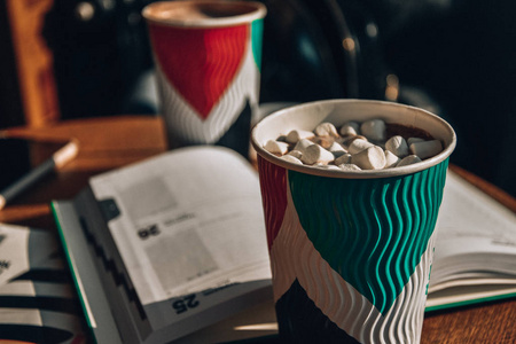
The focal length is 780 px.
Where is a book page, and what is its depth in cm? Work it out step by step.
Pixel: (187, 223)
Endpoints: (98, 200), (265, 241)
Size in the image = √((265 − 98)² + (241 − 200)²) = 172 px
Actual size ≈ 10.5 cm
Distance = focal length × actual size ÷ size in the image = 780 × 10.5 ÷ 172 = 47.6 cm
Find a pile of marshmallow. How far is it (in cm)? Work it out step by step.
Pixel: (351, 147)
Endpoints: (264, 145), (440, 149)
Size in the image = √((440 − 264)² + (149 − 145)²) = 176 px
Actual size ≈ 8.1 cm
Distance = focal length × actual size ÷ size in the image = 780 × 8.1 ÷ 176 = 35.9 cm
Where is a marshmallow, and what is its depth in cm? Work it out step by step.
Pixel: (369, 158)
Endpoints: (351, 161), (384, 157)
Size in the image = √((384 − 351)² + (161 − 157)²) = 33 px
Actual size ≈ 1.4 cm
Distance = focal length × actual size ÷ size in the image = 780 × 1.4 ÷ 33 = 33.1 cm
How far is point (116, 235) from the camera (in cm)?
47.0
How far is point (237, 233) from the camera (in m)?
0.459
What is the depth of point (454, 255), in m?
0.415
